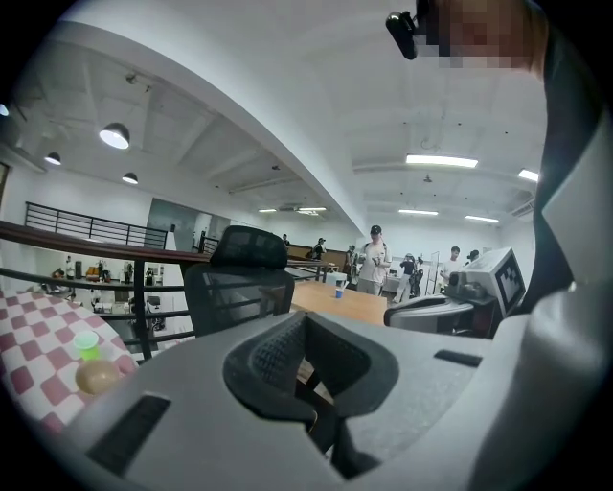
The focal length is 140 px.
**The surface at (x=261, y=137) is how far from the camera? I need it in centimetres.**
Approximately 110.8 centimetres.

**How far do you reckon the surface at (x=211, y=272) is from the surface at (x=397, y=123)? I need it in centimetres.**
Approximately 244.9 centimetres.

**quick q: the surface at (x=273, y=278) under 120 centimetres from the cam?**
Yes.

